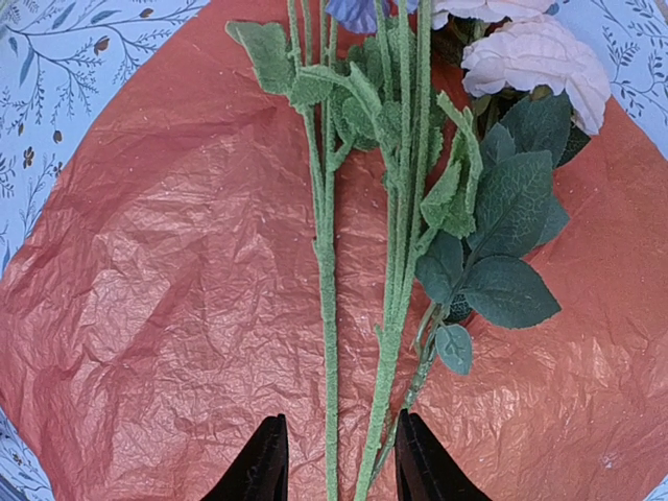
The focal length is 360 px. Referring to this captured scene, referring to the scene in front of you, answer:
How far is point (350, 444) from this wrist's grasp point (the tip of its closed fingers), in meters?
0.111

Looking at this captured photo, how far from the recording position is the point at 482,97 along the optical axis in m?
0.158

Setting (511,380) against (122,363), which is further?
(122,363)

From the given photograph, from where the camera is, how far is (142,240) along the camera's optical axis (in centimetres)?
18.9

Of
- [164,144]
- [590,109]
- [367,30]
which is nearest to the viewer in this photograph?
[590,109]

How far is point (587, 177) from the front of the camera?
0.167m

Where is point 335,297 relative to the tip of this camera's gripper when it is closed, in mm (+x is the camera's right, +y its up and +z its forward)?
(-2, 27, 88)

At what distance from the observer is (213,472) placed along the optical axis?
19.5 centimetres

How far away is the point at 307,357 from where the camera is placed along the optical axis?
0.186 meters

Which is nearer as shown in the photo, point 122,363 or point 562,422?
point 562,422

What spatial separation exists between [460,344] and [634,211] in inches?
5.32

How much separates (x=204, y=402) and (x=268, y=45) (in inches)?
8.17

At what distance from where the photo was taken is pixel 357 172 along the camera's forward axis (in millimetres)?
180

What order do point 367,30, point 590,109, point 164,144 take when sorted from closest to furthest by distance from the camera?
point 590,109
point 367,30
point 164,144

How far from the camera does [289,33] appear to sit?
0.177 m

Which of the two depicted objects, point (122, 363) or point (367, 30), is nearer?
point (367, 30)

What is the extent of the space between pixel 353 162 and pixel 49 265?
0.730 ft

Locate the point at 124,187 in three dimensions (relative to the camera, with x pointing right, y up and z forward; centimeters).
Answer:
(-12.8, 3.7, 18.8)

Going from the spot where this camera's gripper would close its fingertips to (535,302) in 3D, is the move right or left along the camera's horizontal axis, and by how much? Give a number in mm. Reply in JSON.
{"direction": "right", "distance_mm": 78}

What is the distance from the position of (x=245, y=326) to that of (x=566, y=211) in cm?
19.0

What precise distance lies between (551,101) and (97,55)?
0.931ft

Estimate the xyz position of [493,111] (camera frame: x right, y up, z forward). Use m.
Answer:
(0.077, 0.067, 0.154)

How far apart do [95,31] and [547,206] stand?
308 millimetres

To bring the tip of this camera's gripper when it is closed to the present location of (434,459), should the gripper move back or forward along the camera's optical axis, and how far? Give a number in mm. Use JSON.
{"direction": "back", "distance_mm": 26}

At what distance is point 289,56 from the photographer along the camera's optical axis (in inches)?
6.64

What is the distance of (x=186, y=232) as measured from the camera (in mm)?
188

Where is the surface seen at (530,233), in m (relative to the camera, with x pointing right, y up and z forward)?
(0.075, 0.006, 0.124)
